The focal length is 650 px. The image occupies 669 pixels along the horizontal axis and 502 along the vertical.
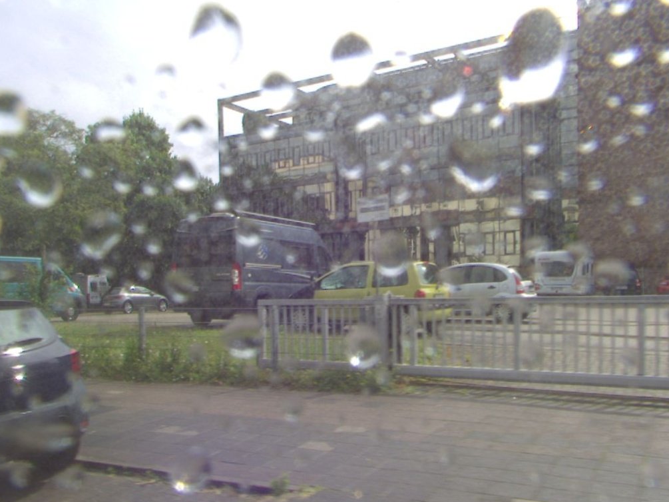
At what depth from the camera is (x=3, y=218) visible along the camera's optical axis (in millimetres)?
12509

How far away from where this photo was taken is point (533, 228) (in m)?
44.4

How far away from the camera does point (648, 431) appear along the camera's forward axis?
6053 mm

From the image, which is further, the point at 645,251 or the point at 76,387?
the point at 645,251

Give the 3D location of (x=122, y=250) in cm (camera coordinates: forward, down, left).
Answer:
(4931, -5, 1624)

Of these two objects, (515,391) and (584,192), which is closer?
(515,391)

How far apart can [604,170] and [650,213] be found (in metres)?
3.70

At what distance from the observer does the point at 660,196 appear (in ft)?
132

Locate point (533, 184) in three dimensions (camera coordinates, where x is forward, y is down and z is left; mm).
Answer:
(44633, -4136, -13076)

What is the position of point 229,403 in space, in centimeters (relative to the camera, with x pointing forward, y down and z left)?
(782, 178, 129)

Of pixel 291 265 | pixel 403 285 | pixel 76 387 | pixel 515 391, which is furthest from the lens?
pixel 291 265

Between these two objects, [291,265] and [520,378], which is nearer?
[520,378]

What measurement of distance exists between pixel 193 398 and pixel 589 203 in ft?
127

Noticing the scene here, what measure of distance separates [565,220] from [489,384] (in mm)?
41735

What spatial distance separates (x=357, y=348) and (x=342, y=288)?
108 inches

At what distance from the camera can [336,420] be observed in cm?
662

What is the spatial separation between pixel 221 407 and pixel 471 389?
123 inches

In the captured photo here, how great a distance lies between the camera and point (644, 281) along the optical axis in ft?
121

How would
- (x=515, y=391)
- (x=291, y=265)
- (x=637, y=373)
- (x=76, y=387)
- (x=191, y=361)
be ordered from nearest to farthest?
(x=76, y=387)
(x=515, y=391)
(x=637, y=373)
(x=191, y=361)
(x=291, y=265)

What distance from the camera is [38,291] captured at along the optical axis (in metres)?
14.2

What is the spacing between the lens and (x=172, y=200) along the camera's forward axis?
45787 mm

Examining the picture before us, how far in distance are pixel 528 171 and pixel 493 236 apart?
460cm

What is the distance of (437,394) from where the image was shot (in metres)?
7.83
